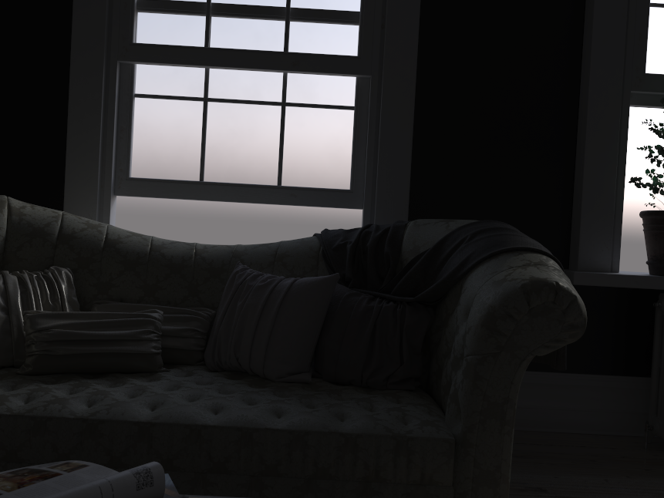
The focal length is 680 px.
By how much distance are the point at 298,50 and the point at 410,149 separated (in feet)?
2.66

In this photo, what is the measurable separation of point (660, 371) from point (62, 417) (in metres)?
2.93

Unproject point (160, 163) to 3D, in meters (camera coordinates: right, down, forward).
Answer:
(-0.94, -0.47, 3.76)

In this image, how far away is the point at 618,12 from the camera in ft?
12.0

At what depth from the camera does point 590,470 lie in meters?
3.20

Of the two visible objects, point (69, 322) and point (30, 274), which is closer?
point (69, 322)

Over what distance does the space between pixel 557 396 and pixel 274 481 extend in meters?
2.19

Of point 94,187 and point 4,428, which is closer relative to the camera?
point 4,428

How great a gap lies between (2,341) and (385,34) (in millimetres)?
2380

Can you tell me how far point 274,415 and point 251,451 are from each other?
0.16 m

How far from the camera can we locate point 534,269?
7.53ft

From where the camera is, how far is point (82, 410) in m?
2.23

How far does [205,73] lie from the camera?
3.74m

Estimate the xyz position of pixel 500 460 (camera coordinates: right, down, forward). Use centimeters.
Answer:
(53, 67, 215)

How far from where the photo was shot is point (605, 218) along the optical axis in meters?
3.68

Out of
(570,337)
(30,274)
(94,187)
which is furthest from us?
(94,187)

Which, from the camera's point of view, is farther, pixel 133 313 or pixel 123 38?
pixel 123 38

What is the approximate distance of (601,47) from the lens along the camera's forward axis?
3.65m

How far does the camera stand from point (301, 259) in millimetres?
3145

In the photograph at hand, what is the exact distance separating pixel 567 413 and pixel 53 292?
108 inches

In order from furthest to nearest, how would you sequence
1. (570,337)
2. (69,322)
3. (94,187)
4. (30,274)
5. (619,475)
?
(94,187) → (619,475) → (30,274) → (69,322) → (570,337)

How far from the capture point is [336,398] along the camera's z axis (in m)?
2.53

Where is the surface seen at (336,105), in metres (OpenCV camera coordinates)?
(0.03, -0.79, 3.75)
